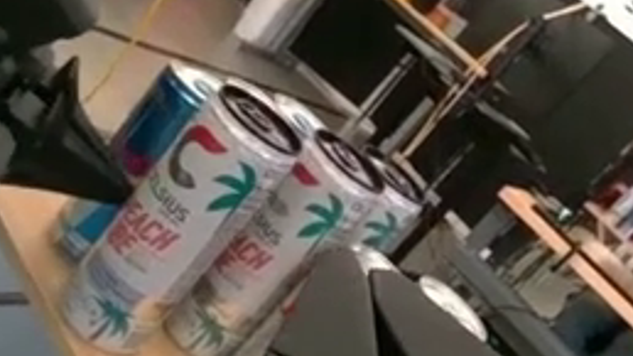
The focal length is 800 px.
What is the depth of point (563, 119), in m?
3.407
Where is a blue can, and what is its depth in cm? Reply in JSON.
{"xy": [182, 89], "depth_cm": 46.1}
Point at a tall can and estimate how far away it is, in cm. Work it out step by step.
Position in the image: (199, 197)
Endpoints: (83, 334), (271, 107)
Apparent size = sqrt((271 - 83)**2 + (334 - 107)**2) = 295 px
True size ~ 16.3 cm
Depth = focal length * true size / apparent size = 800 * 16.3 / 295 = 44.2 cm
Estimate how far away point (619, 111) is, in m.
3.343
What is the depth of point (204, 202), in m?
0.407
